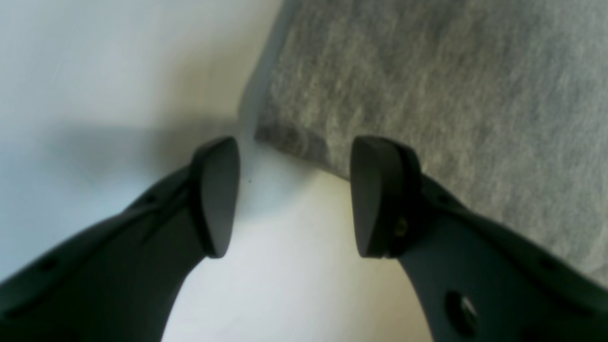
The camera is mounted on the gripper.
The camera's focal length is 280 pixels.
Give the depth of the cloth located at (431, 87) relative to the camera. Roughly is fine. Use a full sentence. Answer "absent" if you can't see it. The camera is separated from the cloth located at (431, 87) by 14 centimetres.
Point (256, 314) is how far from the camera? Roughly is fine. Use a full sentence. The estimated depth of point (256, 314) from the camera is 13 centimetres.
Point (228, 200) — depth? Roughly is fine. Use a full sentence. Point (228, 200) sits 10 centimetres from the camera.
